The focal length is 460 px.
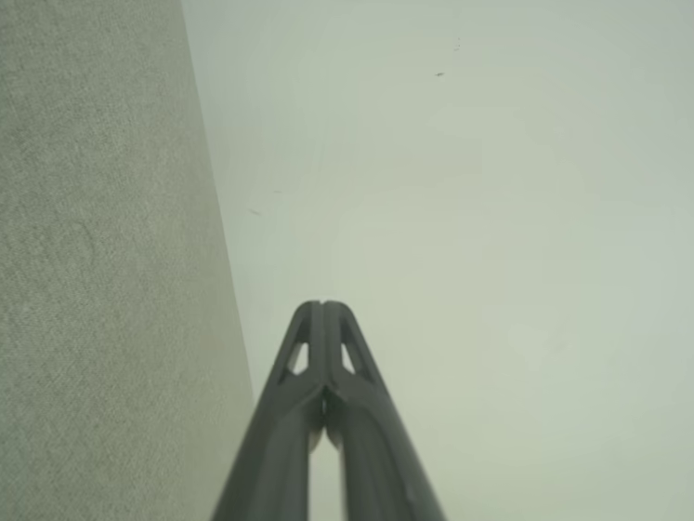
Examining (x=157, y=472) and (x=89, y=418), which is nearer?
(x=89, y=418)

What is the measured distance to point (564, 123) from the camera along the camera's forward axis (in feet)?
1.798

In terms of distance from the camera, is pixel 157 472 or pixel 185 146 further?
pixel 185 146

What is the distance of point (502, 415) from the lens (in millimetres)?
719

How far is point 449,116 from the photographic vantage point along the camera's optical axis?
1.876 ft

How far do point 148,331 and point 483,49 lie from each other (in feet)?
1.591

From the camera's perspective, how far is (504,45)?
54.3 cm

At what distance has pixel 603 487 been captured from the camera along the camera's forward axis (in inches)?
30.92

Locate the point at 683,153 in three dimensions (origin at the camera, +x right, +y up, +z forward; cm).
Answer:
(38.0, 12.1, 54.3)

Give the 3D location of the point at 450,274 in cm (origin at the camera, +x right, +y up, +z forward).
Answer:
(14.0, -2.0, 62.6)

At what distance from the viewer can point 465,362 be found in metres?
0.677

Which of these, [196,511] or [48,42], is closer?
[48,42]

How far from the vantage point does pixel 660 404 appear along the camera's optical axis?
0.704 m

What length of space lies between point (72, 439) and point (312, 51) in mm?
497

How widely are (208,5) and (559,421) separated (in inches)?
30.37

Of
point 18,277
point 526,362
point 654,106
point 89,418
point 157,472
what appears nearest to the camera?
point 18,277

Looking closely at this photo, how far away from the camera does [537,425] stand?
28.71 inches

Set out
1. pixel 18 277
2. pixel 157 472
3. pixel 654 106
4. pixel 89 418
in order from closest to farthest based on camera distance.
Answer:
pixel 18 277 < pixel 89 418 < pixel 157 472 < pixel 654 106

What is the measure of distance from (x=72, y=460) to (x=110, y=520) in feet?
0.178

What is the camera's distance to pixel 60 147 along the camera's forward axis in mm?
186

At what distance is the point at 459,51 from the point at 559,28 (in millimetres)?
105

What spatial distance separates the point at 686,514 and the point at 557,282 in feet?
1.917

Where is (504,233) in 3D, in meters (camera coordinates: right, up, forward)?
(0.201, 0.034, 0.601)
